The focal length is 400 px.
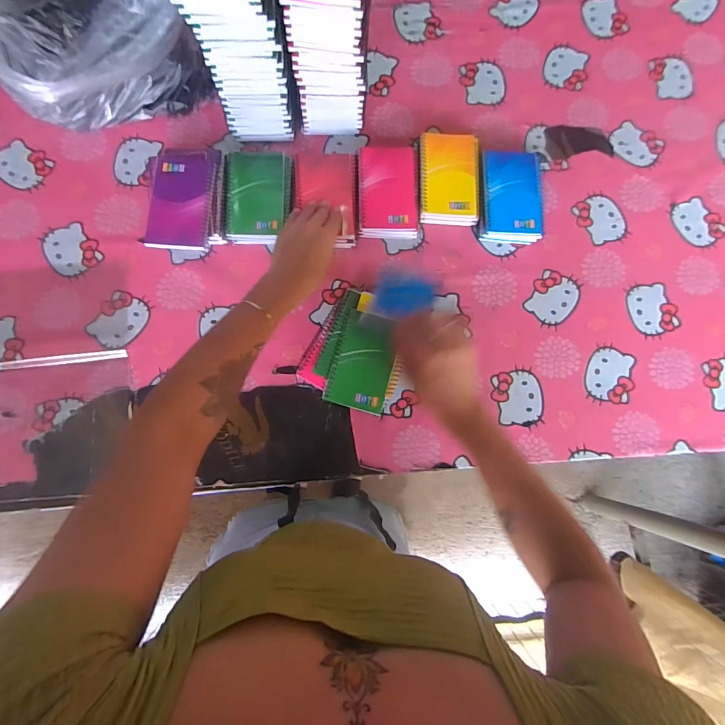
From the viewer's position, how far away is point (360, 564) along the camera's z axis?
31.8 centimetres

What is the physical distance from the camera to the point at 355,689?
8.40 inches

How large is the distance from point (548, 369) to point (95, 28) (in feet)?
2.449

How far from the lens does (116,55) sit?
1.677 feet

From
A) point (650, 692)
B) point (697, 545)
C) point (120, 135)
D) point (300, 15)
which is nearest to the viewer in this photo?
point (650, 692)

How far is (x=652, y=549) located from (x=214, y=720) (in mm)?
1946

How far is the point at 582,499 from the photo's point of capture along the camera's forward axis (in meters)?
1.473

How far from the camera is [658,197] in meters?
0.647

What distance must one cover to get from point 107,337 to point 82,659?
1.592 ft

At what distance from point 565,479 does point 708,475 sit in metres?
0.584

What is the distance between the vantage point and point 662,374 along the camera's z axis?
1.985 ft

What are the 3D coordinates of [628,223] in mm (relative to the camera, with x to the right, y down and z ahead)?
(420, -219, 636)

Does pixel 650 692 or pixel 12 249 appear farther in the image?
pixel 12 249

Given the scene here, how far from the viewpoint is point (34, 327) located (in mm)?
580

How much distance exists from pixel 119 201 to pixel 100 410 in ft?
1.034

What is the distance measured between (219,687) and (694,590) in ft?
6.428

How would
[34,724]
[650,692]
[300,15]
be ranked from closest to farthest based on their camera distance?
[34,724] < [650,692] < [300,15]

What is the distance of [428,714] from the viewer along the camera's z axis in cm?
20.5

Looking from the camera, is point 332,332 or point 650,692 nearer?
point 650,692

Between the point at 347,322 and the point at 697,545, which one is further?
the point at 697,545

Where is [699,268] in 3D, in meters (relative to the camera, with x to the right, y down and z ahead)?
(0.529, -0.147, 0.634)

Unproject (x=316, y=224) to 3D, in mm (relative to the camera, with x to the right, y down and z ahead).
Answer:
(-60, -180, 528)

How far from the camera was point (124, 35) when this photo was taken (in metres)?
0.526
